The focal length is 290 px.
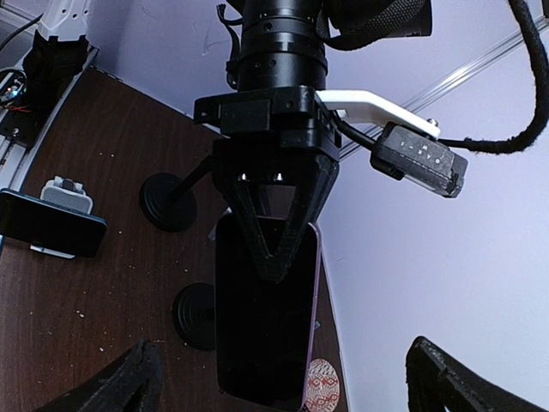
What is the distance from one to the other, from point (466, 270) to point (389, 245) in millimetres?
210

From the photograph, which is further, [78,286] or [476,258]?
[476,258]

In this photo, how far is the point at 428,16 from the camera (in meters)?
0.129

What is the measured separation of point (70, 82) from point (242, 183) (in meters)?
0.503

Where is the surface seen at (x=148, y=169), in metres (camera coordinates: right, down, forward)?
(-0.237, -0.063, 0.494)

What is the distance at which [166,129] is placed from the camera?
571 mm

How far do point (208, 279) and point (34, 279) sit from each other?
287 mm

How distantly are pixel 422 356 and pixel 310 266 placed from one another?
0.096m

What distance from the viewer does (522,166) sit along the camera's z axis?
503 millimetres

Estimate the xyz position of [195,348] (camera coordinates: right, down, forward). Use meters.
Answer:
(-0.128, 0.221, 0.397)

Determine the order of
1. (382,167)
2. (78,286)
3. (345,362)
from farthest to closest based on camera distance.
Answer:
(345,362) → (78,286) → (382,167)

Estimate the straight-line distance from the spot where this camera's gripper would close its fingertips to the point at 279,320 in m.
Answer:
0.088

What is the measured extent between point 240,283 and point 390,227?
0.610 m

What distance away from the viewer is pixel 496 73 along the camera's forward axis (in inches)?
23.48

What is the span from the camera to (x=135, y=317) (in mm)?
356

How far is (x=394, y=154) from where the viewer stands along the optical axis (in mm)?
142

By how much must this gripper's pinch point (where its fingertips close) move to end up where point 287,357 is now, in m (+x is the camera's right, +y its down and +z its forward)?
(0.004, 0.048, 0.084)

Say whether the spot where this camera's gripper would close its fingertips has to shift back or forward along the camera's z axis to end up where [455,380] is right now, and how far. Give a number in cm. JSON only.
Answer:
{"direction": "back", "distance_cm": 3.3}

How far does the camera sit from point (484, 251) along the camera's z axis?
52.3cm

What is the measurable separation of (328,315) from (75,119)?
27.53 inches

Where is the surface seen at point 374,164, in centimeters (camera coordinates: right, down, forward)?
(5.4, -2.2, 15.6)

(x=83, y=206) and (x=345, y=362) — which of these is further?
(x=345, y=362)

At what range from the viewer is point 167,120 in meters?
0.586

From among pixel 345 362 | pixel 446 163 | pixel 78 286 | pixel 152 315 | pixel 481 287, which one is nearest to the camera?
pixel 446 163

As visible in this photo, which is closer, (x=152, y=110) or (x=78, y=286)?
(x=78, y=286)

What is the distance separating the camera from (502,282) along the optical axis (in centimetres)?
47.1

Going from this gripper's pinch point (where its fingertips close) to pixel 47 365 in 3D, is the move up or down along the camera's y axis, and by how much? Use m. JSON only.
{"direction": "down", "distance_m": 0.138}
